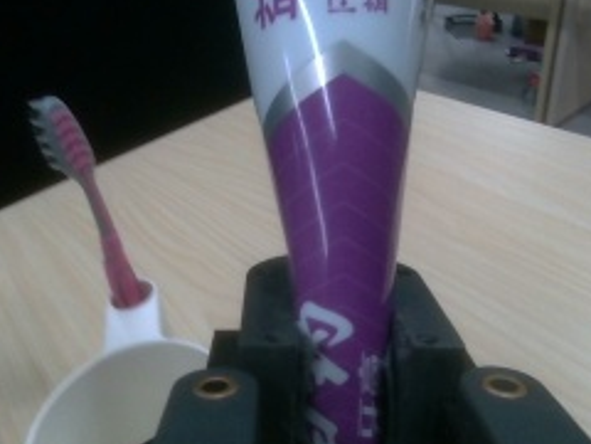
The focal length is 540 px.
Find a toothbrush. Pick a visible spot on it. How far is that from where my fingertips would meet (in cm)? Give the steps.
Where the fingertips would meet: at (319, 295), depth: about 11.2 cm
Toothbrush: at (65, 146), depth: about 18.9 cm
Ahead = object depth - fingertip depth = 18.9 - 11.2 = 7.7 cm
Right of the fingertips: about -8.4 cm
Down from the fingertips: about -4.8 cm
Straight-line distance = sqrt(ahead^2 + right^2 + down^2) = sqrt(7.7^2 + (-8.4)^2 + (-4.8)^2) = 12.4 cm
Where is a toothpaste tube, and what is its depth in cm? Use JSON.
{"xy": [341, 146], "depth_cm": 7.5}
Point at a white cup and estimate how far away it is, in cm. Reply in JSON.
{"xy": [99, 415], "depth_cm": 21.2}
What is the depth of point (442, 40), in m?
2.582
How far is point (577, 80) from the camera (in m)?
1.723
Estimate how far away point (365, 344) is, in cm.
7.8
